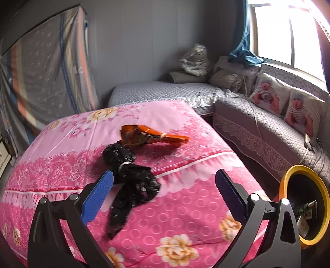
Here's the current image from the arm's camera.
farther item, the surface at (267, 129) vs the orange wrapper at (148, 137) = surface at (267, 129)
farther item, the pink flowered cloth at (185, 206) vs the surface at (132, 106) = surface at (132, 106)
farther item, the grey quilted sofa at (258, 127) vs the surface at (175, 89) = surface at (175, 89)
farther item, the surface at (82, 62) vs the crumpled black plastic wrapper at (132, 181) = surface at (82, 62)
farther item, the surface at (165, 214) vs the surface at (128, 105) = surface at (128, 105)
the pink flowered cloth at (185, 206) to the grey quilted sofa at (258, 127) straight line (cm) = 78.6
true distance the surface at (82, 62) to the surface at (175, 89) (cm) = 104.5
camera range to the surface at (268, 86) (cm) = 85.4
